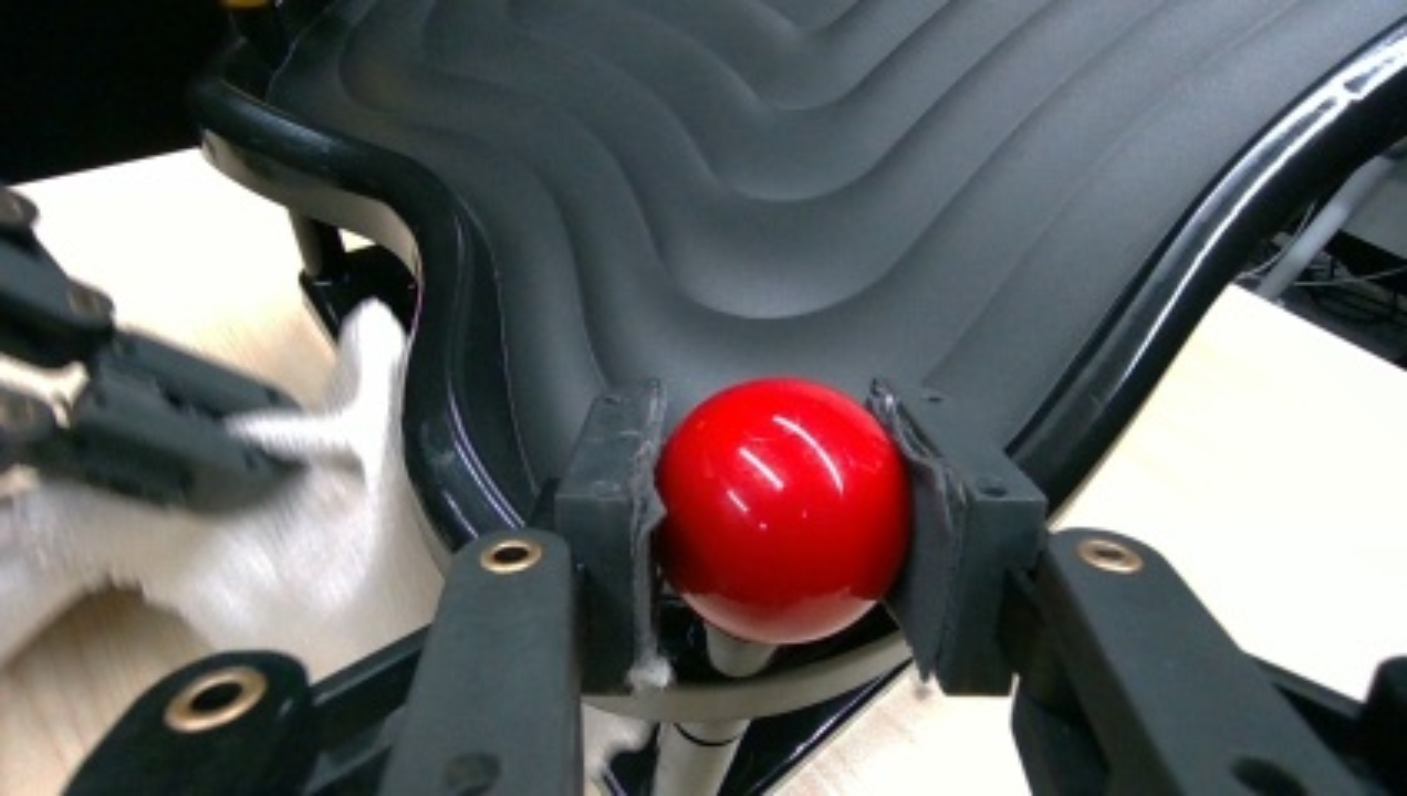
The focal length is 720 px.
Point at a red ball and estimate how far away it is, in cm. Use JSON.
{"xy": [781, 505], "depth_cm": 7.8}
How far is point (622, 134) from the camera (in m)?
0.177
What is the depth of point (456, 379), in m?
0.133
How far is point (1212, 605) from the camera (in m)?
0.252
